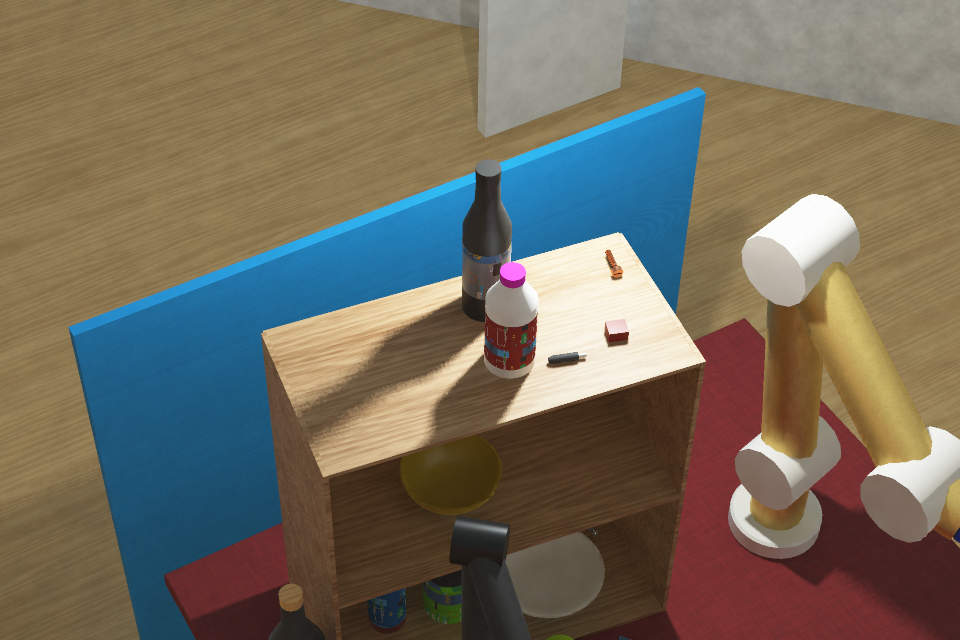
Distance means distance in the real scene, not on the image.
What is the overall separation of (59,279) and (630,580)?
6.272 ft

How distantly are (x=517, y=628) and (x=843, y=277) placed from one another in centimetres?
64.6

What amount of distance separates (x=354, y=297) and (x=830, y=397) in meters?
1.463

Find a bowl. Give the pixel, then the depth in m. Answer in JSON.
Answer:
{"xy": [452, 475], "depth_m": 2.372}

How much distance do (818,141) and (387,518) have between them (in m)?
2.373

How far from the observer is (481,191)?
2.069 m

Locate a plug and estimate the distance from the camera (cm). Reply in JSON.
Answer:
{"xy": [566, 357], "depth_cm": 215.5}

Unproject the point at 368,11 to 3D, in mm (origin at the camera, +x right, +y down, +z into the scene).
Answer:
(-298, -824, 4717)

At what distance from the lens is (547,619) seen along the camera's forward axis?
2.538 metres

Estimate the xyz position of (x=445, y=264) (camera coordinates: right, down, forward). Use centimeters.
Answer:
(-5.4, -8.7, 277.0)

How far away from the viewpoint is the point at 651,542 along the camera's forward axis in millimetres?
2520

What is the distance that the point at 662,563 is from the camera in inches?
98.39

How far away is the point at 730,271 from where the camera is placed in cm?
406.3

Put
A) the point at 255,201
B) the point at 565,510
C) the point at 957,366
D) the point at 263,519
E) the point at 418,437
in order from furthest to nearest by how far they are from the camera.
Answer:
the point at 255,201 > the point at 957,366 > the point at 263,519 > the point at 565,510 > the point at 418,437

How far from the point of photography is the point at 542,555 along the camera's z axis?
2.609m

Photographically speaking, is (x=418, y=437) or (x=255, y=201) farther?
(x=255, y=201)

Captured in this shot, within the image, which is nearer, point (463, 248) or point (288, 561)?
point (463, 248)

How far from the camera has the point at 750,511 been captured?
2639 mm

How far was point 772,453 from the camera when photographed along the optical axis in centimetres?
249.6
